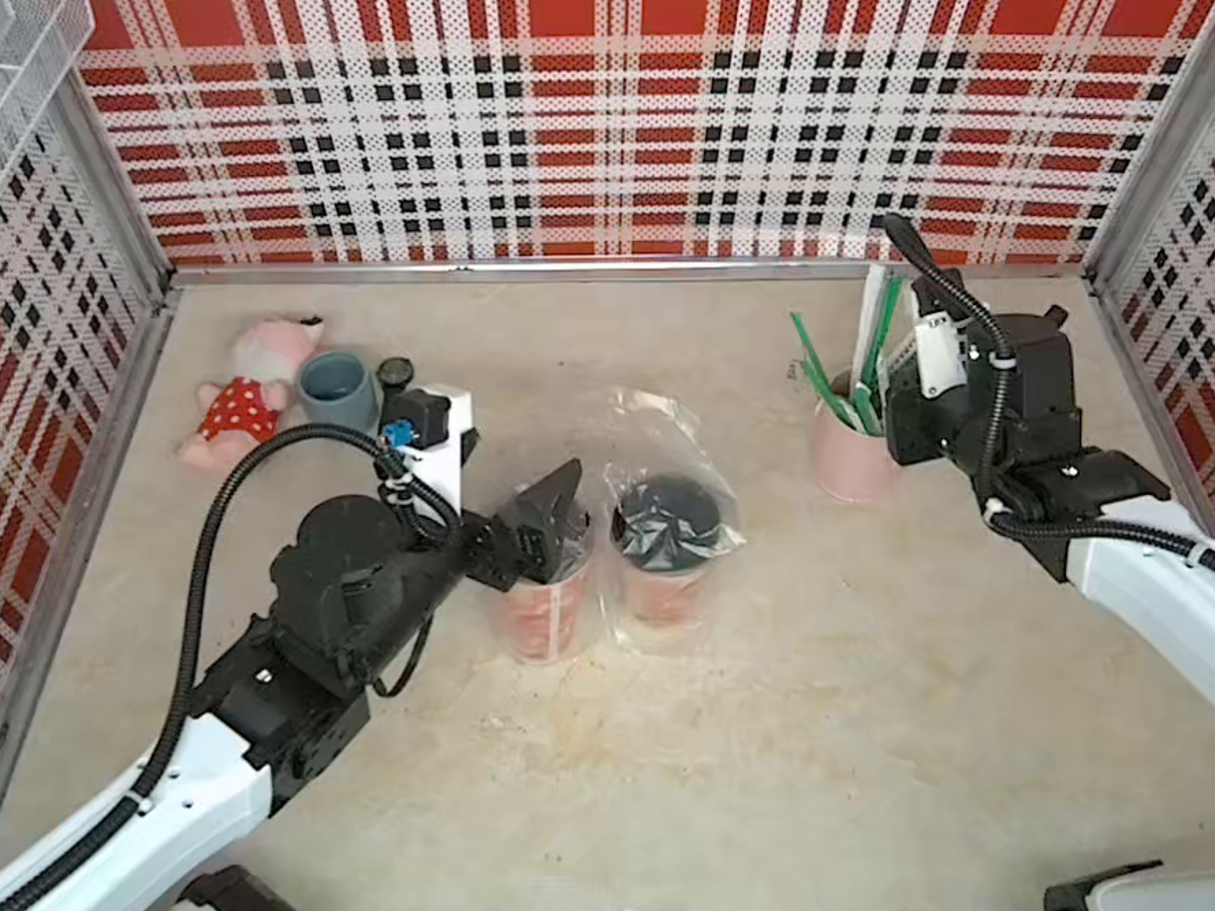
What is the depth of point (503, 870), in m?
0.815
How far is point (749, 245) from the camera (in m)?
1.281
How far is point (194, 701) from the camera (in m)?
0.559
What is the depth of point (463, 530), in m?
0.659
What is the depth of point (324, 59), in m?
1.055
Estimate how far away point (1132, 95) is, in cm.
108.6
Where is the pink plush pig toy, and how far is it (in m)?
(238, 416), 1.020 m
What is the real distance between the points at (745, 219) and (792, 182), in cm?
7.8
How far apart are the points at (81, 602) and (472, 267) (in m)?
0.584
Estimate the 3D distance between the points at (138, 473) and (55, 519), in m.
0.098
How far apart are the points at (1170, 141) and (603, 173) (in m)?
0.626
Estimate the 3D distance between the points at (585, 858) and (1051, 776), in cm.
40.4
